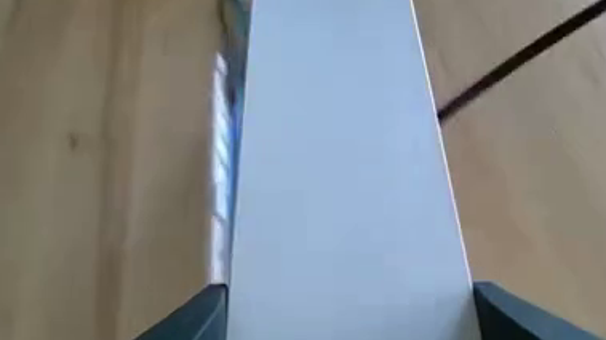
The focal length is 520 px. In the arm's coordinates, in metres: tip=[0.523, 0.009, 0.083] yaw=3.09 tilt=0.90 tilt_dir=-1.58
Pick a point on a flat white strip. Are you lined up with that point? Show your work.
Flat white strip: at (339, 206)
Spot straight below the gripper: (358, 312)
Error right in the image ≈ -0.003 m
Error up in the image ≈ 0.019 m
Image right, in the arm's axes = (cos(yaw), sin(yaw)) = (cos(3.09), sin(3.09)) = (-0.999, 0.052)
Image up, in the arm's axes = (-sin(yaw), cos(yaw)) = (-0.052, -0.999)
Move = error right · image right + error up · image up = -0.003 · (-0.999, 0.052) + 0.019 · (-0.052, -0.999) = (0.002, -0.019) m
Target = tip + move = (0.523, 0.009) + (0.002, -0.019) = (0.525, -0.010) m
Distance to move = √(0.002² + (-0.019)²) = 0.019 m
Lined up (within 0.02 m)? 0.019 < 0.02, so yes
